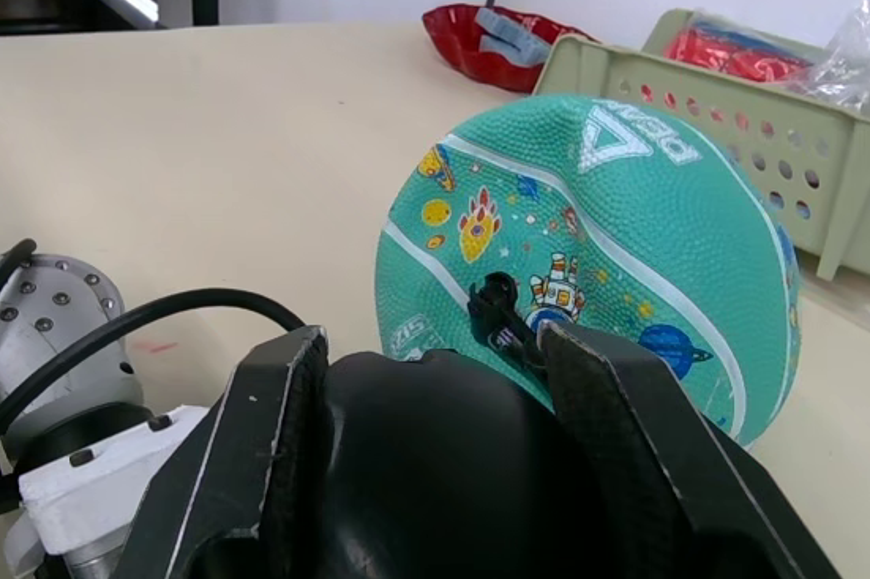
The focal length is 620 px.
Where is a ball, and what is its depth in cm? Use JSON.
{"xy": [610, 262], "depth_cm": 21.4}
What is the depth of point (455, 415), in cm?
7.6
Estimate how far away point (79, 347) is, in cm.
17.8
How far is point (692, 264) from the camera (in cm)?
20.0
